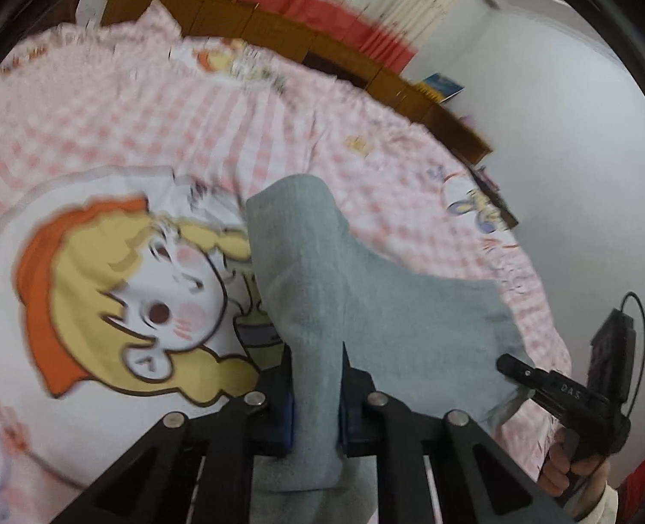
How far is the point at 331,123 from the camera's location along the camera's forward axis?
0.452m

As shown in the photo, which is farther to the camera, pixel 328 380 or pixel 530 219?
pixel 530 219

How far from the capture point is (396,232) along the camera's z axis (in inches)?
13.62

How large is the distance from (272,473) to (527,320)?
0.536 meters

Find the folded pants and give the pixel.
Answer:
(365, 312)

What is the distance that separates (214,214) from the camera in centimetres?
23.1

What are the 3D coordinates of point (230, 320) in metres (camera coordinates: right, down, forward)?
(-0.061, 0.038, 0.165)

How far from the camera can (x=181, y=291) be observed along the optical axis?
0.505 feet

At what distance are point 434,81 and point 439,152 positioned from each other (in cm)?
235.2

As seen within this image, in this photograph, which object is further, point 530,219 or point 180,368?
point 530,219

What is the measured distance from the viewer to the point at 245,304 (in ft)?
0.585

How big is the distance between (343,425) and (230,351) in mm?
104

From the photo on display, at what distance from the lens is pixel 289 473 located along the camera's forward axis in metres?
0.068

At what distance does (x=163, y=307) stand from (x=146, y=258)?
4.2 cm

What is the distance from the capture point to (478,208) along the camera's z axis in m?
0.565

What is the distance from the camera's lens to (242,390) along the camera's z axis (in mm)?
140

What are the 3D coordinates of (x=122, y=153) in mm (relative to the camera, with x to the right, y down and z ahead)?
(-215, -124, 208)

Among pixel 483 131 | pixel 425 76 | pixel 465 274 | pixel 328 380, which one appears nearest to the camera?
pixel 328 380
